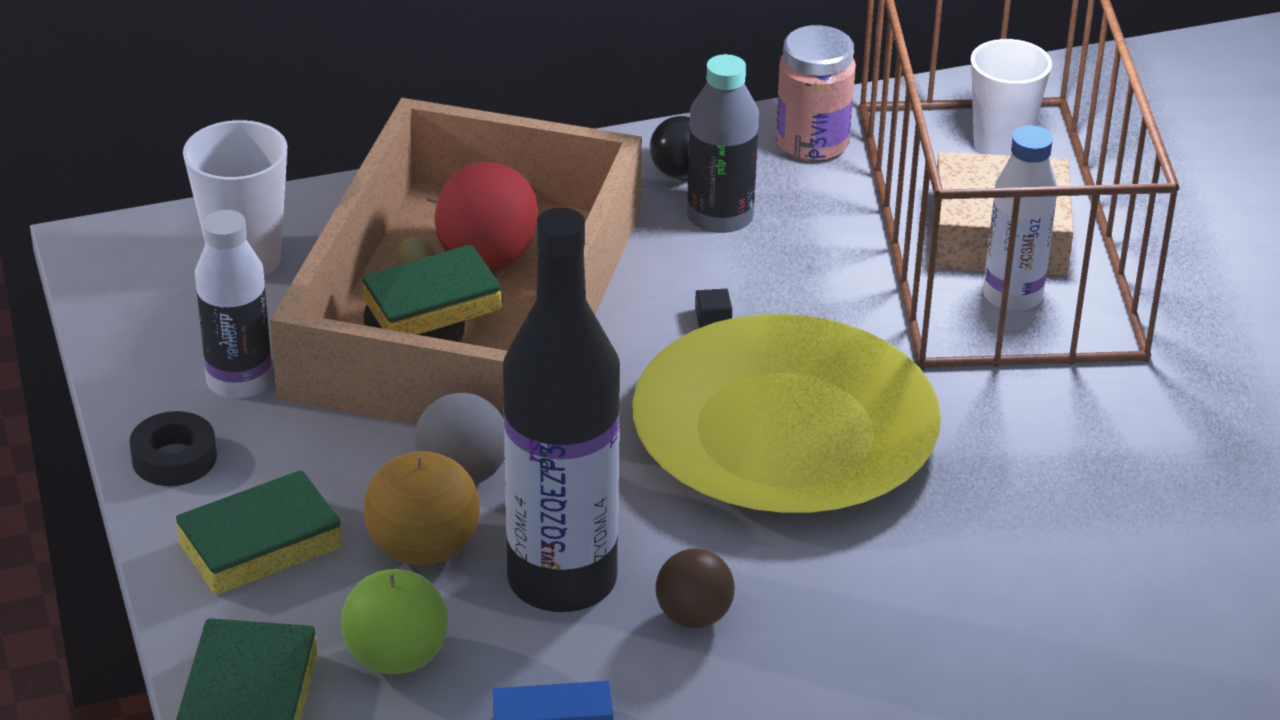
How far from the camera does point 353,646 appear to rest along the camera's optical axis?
71.40 inches

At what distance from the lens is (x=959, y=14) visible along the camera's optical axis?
111.86 inches

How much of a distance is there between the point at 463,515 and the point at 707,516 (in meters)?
0.185

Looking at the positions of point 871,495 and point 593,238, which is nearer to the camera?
point 871,495

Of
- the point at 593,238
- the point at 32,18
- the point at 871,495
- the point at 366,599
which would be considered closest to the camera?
the point at 366,599

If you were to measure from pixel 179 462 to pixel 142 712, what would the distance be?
1136 millimetres

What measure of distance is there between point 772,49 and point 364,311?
2.666 ft

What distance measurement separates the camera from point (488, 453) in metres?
1.950

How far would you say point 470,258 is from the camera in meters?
2.114

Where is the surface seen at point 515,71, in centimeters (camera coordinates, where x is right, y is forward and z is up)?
(-12.1, 271.2, 28.2)

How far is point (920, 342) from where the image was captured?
2.109 metres

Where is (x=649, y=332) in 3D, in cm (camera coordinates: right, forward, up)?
(0.7, 212.7, 2.1)

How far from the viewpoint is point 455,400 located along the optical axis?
195.7 centimetres

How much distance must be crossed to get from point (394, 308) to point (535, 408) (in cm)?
31.8

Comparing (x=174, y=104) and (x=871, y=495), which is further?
(x=174, y=104)

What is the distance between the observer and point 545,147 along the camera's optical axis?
221.5 cm

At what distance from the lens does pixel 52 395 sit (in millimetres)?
2777
